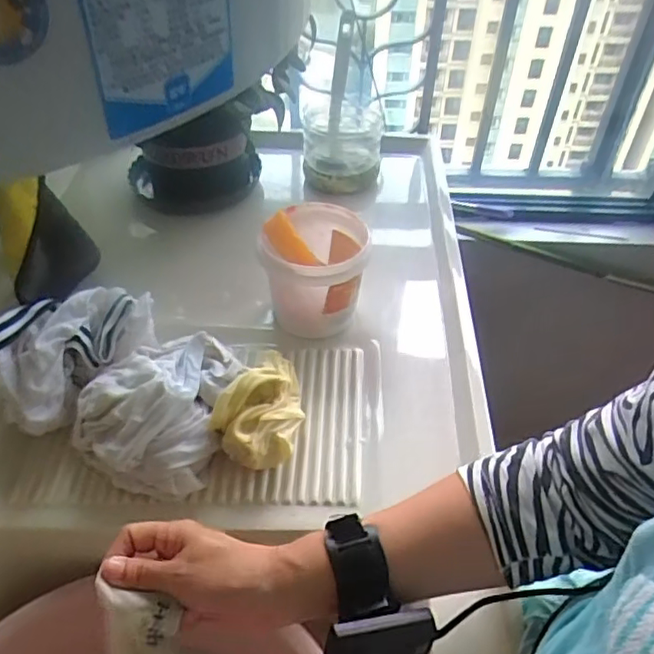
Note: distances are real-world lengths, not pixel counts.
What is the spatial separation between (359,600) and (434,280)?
101.3 centimetres

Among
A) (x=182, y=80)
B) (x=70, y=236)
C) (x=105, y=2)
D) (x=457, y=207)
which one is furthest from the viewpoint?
(x=457, y=207)

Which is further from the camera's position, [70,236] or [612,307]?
[612,307]

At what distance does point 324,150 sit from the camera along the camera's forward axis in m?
0.857

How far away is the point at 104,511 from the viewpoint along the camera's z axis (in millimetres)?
542

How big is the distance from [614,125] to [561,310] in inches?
14.69

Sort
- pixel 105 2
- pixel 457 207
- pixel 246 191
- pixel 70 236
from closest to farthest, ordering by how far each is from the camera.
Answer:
1. pixel 105 2
2. pixel 70 236
3. pixel 246 191
4. pixel 457 207

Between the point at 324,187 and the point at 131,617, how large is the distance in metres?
0.626

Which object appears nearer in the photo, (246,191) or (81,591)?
(81,591)

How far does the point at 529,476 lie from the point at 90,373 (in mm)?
419

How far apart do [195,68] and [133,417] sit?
0.340m

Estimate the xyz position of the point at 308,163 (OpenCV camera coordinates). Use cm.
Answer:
(-2.7, -23.8, 86.2)

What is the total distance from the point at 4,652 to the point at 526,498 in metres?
0.456

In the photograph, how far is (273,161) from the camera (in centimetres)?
104.2

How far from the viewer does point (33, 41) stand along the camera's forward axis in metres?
0.188

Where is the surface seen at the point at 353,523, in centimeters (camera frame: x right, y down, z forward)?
(1.8, 13.3, 40.1)

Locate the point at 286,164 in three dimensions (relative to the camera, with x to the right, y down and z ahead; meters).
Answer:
(-0.073, -0.292, 1.067)

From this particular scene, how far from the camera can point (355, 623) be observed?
374 millimetres

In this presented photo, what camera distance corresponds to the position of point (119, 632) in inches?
15.08

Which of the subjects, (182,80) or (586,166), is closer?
(182,80)

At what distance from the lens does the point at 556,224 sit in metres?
1.169

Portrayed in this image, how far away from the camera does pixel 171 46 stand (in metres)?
0.228

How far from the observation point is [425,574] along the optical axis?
0.399m
